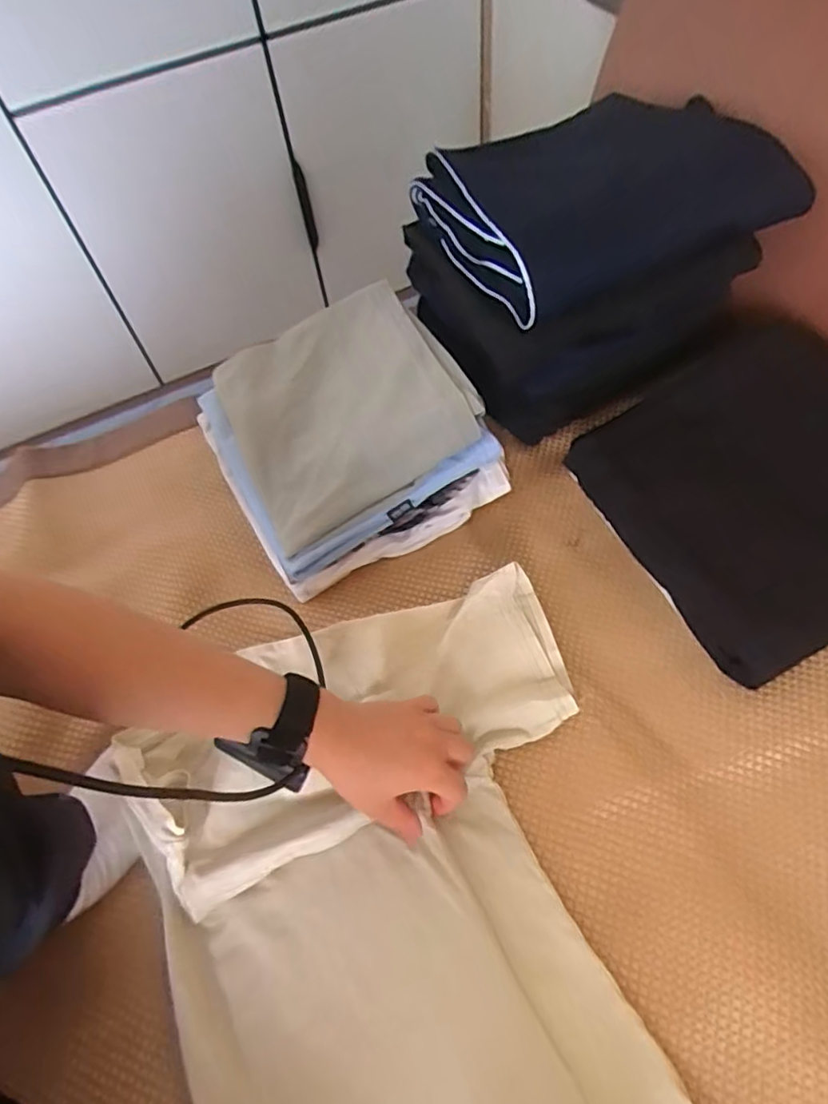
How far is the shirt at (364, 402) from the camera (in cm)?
60.8
